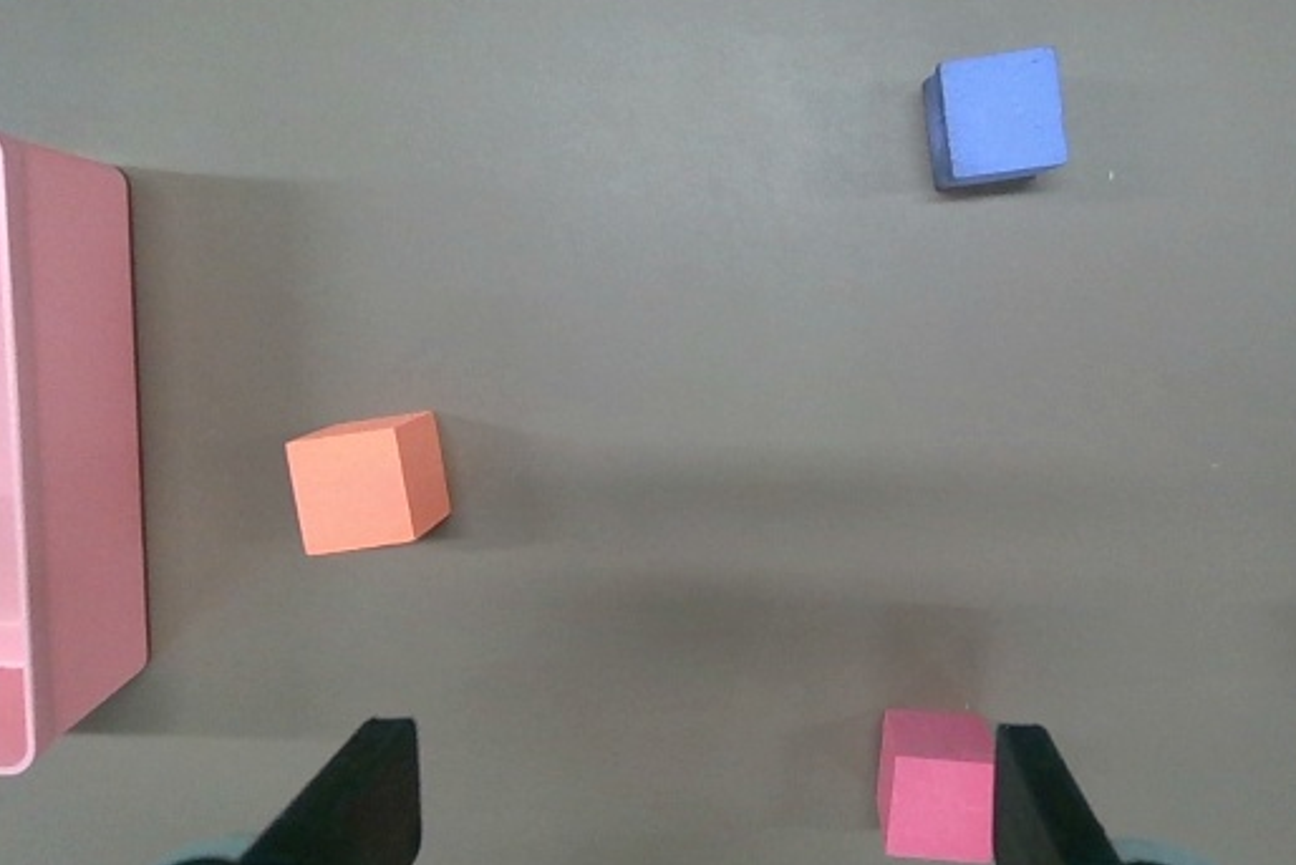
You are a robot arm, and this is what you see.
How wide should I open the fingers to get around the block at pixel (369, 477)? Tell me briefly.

Somewhere near 80 mm.

